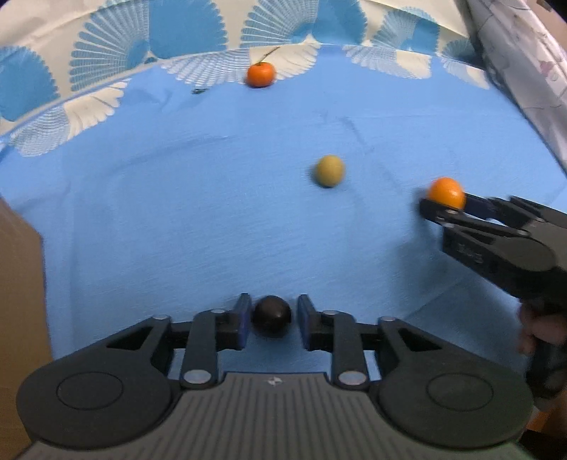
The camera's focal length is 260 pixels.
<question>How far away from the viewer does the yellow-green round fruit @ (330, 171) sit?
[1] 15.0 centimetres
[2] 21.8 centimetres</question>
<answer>2</answer>
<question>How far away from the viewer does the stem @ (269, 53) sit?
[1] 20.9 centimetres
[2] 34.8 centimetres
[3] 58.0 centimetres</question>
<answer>2</answer>
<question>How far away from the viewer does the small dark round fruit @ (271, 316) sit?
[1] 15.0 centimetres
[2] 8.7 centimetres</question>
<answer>1</answer>
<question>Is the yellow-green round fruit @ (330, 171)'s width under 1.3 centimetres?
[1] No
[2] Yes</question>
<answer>1</answer>
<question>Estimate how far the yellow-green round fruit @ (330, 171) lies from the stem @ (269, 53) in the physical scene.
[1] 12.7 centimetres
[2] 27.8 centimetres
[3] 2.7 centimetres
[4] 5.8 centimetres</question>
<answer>2</answer>
